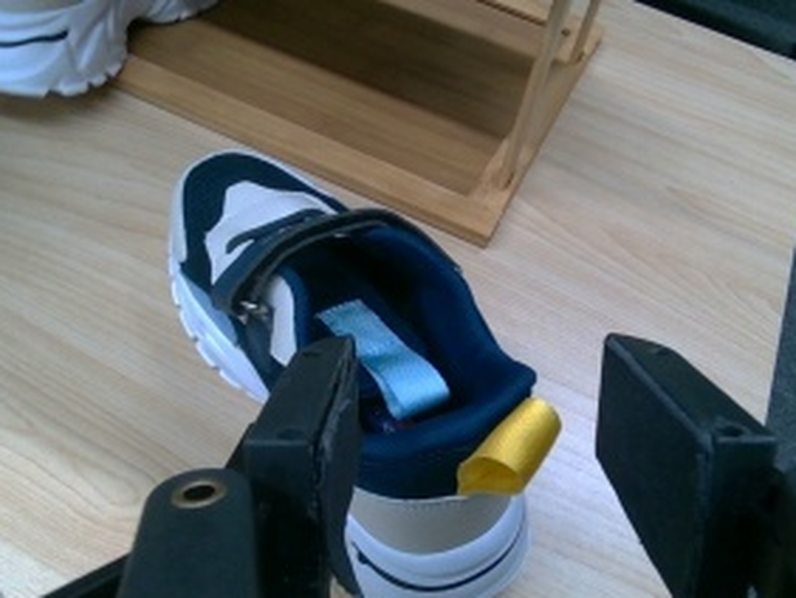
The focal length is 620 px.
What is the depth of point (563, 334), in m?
0.305
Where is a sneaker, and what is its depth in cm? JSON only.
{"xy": [421, 542], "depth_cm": 19.7}
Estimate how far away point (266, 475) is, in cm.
7.3
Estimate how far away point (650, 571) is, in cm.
25.0
